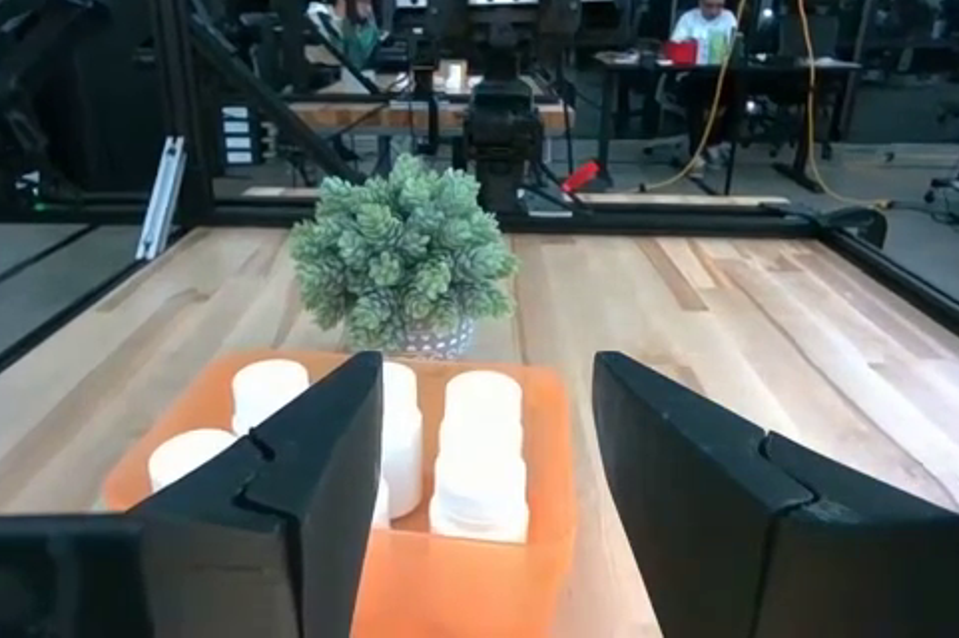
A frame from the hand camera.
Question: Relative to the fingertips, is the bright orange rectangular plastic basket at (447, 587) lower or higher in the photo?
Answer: lower

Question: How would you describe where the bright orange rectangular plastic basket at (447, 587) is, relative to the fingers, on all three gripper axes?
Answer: 0.8 cm to the left, 13.0 cm down, 8.4 cm forward

